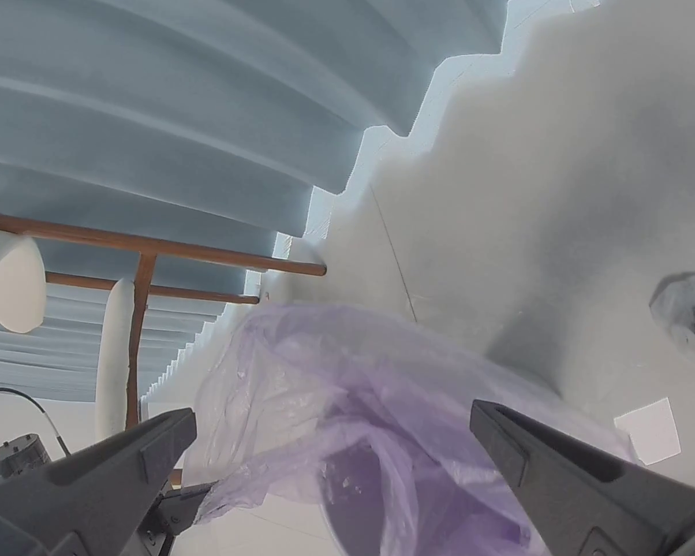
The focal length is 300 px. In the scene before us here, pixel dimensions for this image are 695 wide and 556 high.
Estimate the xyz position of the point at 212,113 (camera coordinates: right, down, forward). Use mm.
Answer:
(-217, -264, 417)

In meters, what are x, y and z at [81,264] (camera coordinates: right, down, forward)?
(-0.685, -0.031, 0.608)

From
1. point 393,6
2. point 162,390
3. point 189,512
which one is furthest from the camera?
point 162,390

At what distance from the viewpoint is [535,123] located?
1.228 feet

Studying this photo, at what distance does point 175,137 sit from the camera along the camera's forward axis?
49.8cm

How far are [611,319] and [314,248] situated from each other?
2.049 ft

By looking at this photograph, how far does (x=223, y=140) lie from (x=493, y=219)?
0.447 metres

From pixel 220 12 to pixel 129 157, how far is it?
33.2 centimetres

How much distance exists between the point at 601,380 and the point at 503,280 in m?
0.182

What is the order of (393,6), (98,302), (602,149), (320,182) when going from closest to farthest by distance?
(602,149) < (393,6) < (320,182) < (98,302)

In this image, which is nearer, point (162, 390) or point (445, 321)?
point (445, 321)

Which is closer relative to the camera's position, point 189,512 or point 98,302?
point 189,512

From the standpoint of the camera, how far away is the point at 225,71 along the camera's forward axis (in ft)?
1.319

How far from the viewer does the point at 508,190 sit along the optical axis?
404mm

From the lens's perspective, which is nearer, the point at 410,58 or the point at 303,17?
the point at 303,17

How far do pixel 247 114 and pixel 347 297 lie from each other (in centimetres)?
40.3

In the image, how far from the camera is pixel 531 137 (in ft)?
1.245

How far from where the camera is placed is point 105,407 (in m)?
0.327

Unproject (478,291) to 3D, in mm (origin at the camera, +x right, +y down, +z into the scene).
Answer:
(193, 20, 422)

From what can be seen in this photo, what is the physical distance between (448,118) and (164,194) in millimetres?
564

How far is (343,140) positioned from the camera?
0.586 m

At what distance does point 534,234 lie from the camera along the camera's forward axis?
368 mm

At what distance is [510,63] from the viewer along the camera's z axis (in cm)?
40.7
